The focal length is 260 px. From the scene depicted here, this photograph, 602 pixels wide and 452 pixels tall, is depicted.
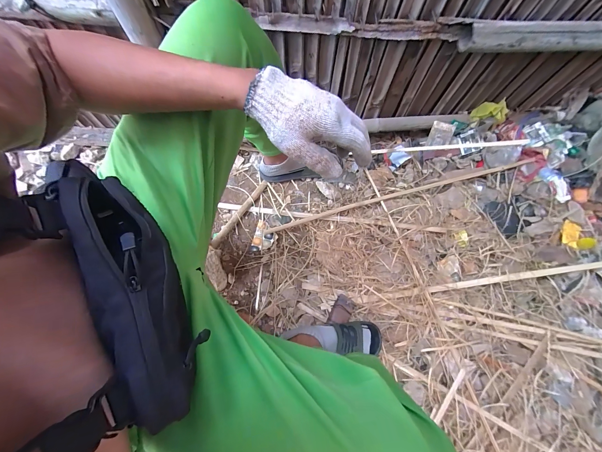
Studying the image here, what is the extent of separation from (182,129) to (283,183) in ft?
1.728

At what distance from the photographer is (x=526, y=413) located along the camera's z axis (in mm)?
680

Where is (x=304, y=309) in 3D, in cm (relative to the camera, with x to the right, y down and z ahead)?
(1.0, 24.6, 75.3)

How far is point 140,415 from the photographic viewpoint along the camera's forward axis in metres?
0.205

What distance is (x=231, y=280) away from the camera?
0.767 metres

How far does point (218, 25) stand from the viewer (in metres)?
0.383

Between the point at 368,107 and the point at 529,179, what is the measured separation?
1.921ft

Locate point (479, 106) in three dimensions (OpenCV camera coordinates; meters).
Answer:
(0.599, -0.401, 0.856)

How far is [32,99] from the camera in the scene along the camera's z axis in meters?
0.251

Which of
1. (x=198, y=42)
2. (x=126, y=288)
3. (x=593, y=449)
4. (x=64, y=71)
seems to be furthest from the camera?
(x=593, y=449)

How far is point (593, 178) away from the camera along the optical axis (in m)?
0.805

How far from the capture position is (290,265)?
77.7cm

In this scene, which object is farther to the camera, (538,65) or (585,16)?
(538,65)

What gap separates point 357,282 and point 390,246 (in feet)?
0.502

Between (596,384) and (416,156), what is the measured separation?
2.622 feet

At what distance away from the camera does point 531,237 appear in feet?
2.553

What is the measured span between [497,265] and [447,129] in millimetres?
467

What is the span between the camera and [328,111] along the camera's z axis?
0.971 ft

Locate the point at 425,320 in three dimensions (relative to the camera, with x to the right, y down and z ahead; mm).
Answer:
(356, 269, 730)

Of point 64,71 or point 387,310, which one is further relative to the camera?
point 387,310

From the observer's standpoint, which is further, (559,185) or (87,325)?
(559,185)

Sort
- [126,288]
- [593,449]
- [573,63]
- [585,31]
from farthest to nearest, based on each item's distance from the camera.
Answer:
[573,63]
[593,449]
[585,31]
[126,288]

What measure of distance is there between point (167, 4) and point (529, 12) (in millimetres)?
803
